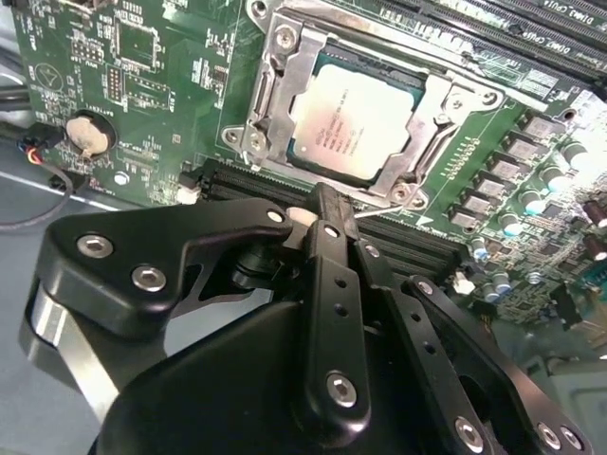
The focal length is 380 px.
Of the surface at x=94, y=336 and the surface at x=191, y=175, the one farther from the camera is the surface at x=191, y=175.
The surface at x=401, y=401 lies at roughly 7.6 cm from the camera.
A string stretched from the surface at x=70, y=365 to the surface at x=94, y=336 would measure 0.9 cm.
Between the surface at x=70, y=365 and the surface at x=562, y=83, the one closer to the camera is the surface at x=70, y=365.
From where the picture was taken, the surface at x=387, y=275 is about 11.5 cm away.
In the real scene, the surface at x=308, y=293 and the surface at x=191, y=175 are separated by 10.9 cm, point to point.
